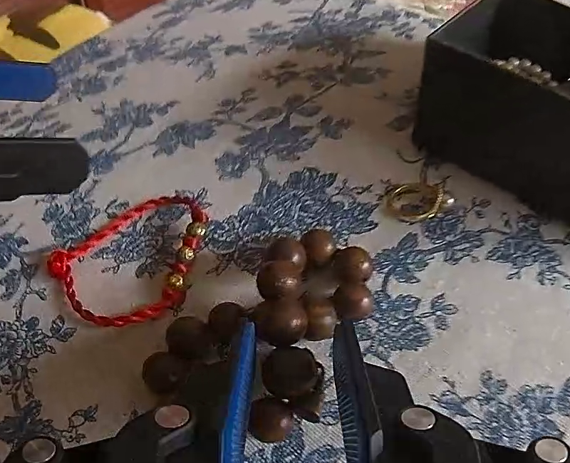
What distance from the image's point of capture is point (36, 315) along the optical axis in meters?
0.148

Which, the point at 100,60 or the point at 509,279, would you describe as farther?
the point at 100,60

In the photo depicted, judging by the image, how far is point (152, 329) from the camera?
14.4cm

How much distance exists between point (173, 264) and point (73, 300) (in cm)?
4.1

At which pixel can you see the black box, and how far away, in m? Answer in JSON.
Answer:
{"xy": [546, 144], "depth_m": 0.146}

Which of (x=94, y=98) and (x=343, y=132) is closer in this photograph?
(x=343, y=132)

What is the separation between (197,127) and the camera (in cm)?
21.2

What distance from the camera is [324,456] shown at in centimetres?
11.5

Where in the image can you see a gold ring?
(411, 201)

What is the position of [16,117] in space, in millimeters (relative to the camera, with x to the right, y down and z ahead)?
(-171, -71, 235)

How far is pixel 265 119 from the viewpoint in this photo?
21.4cm

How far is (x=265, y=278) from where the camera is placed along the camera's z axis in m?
0.130

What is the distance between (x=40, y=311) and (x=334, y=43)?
229 mm

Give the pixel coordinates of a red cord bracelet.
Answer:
(126, 266)

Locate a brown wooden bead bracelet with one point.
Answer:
(311, 280)

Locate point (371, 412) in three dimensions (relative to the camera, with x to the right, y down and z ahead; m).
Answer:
(0.017, 0.036, 0.081)

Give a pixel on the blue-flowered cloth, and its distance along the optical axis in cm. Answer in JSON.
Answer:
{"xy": [546, 387], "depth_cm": 12.1}

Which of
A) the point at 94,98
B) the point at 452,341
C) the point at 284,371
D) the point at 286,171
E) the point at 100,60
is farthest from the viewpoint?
the point at 100,60

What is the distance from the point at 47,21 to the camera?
0.497 metres

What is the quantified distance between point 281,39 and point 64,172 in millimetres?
195

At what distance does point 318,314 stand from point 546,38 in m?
0.219

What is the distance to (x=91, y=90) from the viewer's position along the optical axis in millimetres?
245
